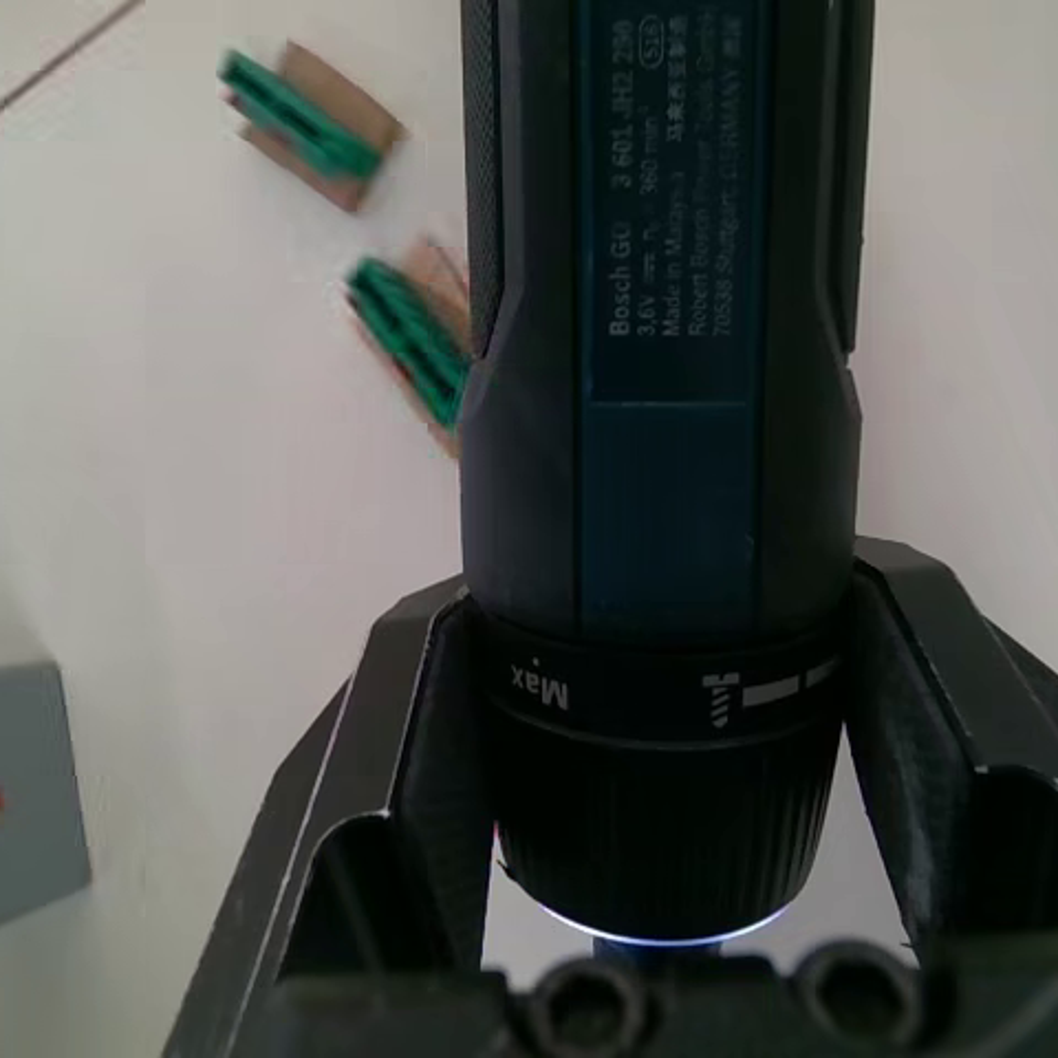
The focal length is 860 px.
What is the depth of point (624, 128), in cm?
6.3
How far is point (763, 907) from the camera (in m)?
0.086
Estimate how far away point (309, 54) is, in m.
0.197
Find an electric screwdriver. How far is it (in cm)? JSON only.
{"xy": [668, 148], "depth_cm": 6.3}
